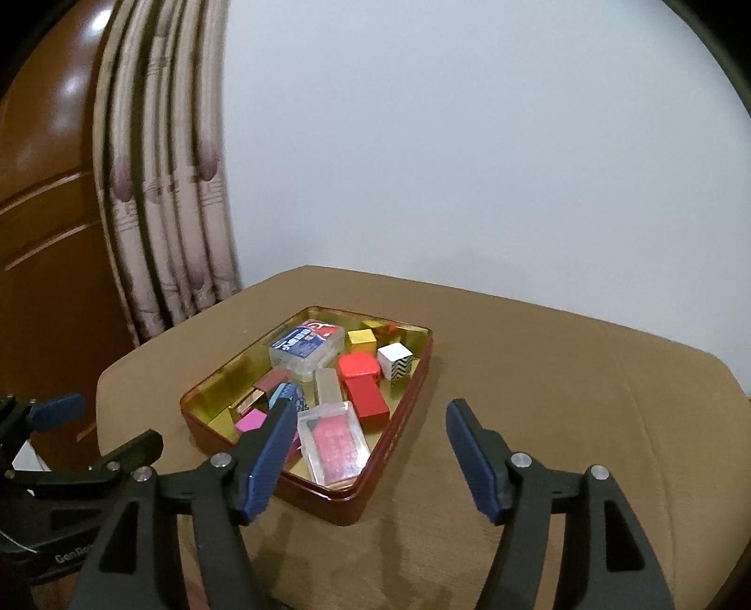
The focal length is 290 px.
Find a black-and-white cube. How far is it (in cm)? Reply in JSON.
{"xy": [396, 361], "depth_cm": 32.4}
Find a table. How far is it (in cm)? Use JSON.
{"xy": [563, 385], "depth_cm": 31.4}
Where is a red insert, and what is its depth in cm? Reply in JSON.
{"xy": [334, 441], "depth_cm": 22.7}
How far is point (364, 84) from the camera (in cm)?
50.0
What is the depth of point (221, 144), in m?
0.743
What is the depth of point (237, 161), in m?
0.752
